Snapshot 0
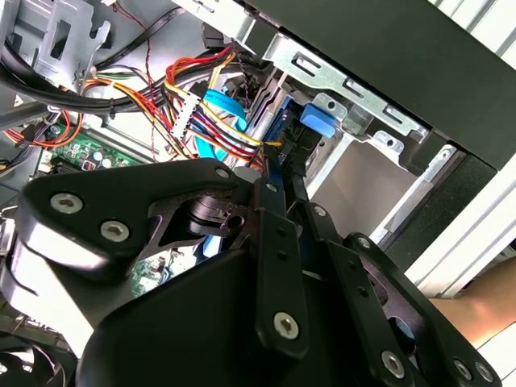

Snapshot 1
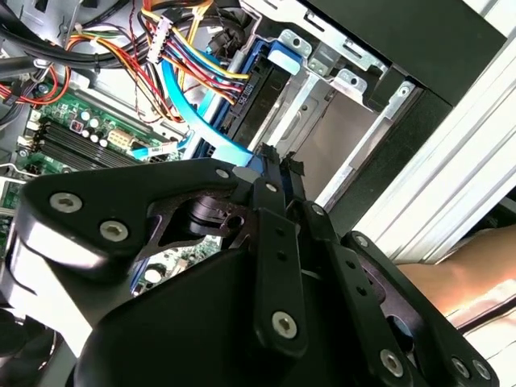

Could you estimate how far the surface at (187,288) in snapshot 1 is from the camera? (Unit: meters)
0.07 metres, roughly.
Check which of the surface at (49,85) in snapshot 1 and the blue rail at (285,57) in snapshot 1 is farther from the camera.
I'd go with the surface at (49,85) in snapshot 1.
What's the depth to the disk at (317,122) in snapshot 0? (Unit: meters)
Approximately 0.15 metres.
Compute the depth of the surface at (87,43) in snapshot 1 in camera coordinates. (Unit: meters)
0.29 metres from the camera.
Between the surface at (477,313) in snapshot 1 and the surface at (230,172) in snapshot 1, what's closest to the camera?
Looks like the surface at (230,172) in snapshot 1.
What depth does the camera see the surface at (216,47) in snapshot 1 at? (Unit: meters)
It's 0.29 metres away.
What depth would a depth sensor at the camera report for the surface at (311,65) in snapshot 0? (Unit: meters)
It's about 0.13 metres away.
